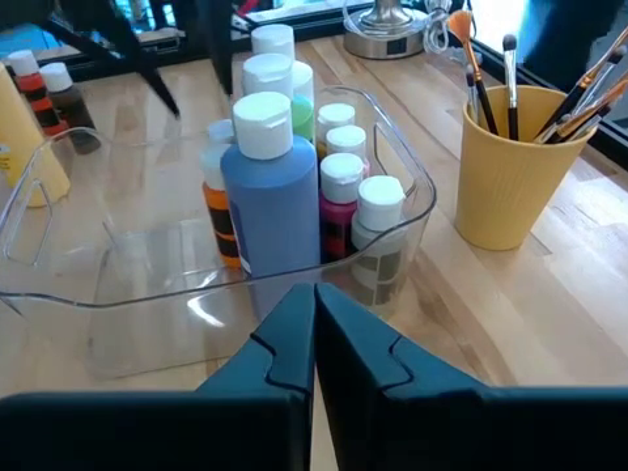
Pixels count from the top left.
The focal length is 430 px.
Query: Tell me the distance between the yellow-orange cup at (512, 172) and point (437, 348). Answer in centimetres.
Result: 12.6
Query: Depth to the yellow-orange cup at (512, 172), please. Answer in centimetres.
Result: 28.8
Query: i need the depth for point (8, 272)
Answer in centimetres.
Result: 24.4
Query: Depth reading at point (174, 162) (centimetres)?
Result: 46.2
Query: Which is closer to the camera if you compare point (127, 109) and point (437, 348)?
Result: point (437, 348)
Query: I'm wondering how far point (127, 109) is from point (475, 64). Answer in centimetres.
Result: 45.0
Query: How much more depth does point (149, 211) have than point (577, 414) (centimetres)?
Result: 36.7
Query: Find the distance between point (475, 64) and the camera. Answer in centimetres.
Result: 30.0
